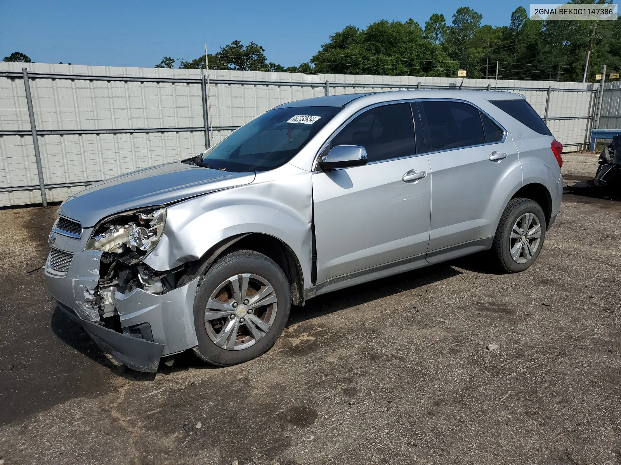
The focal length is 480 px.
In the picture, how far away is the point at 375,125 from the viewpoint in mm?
3986

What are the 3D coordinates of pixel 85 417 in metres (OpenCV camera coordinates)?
(-1.33, 1.10, 2.86)

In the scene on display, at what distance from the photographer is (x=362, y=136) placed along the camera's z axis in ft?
12.8

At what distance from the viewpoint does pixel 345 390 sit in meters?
3.04

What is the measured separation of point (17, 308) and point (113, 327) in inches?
80.1

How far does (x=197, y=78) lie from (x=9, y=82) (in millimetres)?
3475

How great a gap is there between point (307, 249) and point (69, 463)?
1.93 m

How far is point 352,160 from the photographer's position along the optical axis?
3.51 m

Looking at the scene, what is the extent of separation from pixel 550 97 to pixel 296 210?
16.7 m

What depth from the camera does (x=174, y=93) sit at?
1016cm

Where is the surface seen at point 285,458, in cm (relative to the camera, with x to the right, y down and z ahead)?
(-13, 116, 246)

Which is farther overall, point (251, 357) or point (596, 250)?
point (596, 250)

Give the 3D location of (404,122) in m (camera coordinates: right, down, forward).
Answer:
(0.81, -0.96, 4.16)

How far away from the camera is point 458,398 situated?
2.92 metres

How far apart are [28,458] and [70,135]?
8112mm

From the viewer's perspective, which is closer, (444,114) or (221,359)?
(221,359)

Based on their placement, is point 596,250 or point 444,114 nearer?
point 444,114

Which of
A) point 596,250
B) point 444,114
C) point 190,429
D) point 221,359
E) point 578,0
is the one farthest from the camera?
point 578,0

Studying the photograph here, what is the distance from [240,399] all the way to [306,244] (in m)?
1.16

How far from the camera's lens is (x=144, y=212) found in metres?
3.04

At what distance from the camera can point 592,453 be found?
7.96 ft

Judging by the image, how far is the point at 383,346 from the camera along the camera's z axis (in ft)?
11.8

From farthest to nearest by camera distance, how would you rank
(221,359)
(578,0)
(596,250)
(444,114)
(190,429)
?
1. (578,0)
2. (596,250)
3. (444,114)
4. (221,359)
5. (190,429)
